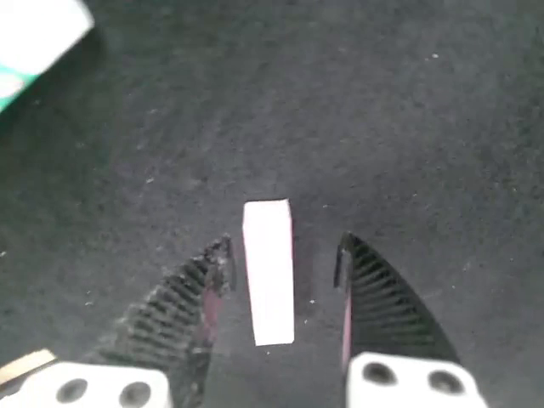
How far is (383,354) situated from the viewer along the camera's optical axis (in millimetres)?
84

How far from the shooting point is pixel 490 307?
0.558 feet

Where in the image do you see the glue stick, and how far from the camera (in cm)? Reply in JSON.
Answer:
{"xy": [35, 43], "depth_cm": 11.4}

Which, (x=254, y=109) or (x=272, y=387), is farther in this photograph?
(x=272, y=387)

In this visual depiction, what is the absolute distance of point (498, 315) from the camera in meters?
0.17

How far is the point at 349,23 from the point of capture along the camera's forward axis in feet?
0.41

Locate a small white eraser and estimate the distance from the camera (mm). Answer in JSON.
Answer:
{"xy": [268, 269], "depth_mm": 142}

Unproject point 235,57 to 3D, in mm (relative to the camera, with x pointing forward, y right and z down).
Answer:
(127, -10, -47)

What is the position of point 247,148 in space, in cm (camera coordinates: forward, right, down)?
(14.0, -0.7, -1.9)

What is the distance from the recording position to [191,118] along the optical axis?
136 mm

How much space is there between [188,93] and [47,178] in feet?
0.21

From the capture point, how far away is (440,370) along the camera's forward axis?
7.6 centimetres

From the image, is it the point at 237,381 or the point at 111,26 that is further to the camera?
the point at 237,381

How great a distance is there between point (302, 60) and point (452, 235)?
91 mm

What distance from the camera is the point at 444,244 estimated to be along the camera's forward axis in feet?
0.51

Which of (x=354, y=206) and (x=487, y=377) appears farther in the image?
(x=487, y=377)

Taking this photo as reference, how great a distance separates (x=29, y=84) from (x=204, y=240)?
83 mm

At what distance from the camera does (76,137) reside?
0.455 ft

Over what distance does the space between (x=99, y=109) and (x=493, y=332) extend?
191 millimetres
